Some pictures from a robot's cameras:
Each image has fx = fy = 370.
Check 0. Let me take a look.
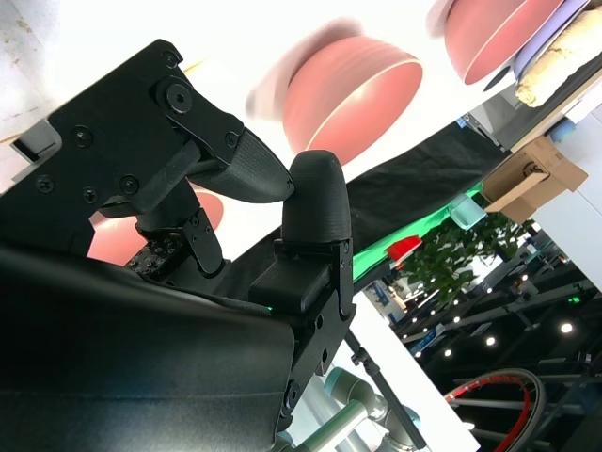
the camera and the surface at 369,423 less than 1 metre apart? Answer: no
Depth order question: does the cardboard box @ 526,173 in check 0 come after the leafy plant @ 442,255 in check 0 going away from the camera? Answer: no
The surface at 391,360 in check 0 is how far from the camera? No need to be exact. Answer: 1.8 metres
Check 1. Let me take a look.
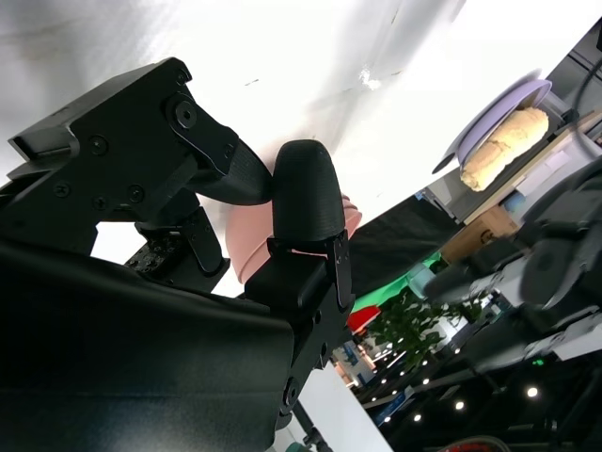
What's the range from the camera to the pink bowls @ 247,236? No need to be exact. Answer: 0.3 metres
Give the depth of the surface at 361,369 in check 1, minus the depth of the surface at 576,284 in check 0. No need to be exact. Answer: 0.8 metres
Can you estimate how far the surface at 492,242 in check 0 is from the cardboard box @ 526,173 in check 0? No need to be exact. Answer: 1.9 metres
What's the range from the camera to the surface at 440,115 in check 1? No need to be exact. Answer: 0.5 metres
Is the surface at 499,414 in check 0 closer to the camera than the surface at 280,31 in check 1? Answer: no
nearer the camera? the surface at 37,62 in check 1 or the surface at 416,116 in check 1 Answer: the surface at 37,62 in check 1
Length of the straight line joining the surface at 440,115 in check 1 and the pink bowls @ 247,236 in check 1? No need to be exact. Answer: 0.3 metres
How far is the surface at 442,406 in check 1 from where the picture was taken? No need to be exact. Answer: 4.4 metres
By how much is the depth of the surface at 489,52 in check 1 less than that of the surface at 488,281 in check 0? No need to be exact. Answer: 4.3 metres
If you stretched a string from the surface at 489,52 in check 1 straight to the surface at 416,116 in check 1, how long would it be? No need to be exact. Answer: 0.1 metres
